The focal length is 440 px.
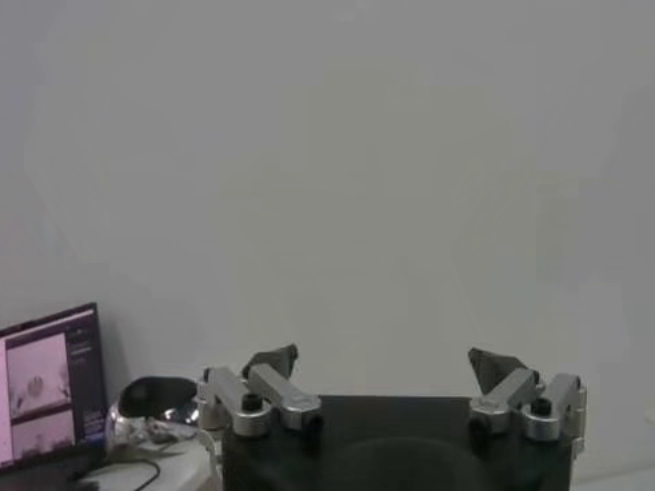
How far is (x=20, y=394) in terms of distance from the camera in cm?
81.5

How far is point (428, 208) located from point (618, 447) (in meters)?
0.443

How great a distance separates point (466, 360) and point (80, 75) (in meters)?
0.820

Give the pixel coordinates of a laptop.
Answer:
(18, 392)

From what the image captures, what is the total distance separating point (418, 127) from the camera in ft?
2.187

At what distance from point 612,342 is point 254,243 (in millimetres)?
571

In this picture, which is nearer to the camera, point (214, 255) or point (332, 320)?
point (332, 320)

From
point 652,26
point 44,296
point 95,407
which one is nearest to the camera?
point 652,26

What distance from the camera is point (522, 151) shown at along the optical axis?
628mm

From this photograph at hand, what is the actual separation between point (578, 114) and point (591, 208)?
13.9 cm

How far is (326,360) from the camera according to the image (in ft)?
2.328

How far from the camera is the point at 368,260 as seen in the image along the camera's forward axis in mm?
691

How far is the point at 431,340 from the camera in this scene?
665 millimetres

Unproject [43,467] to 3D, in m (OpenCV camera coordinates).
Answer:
(-0.470, 0.369, 0.768)

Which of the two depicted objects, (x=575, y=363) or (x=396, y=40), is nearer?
(x=575, y=363)

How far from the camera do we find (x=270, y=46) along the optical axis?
722mm

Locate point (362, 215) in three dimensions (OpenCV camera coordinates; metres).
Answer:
(0.056, -0.047, 0.693)

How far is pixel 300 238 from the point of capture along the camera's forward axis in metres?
0.721
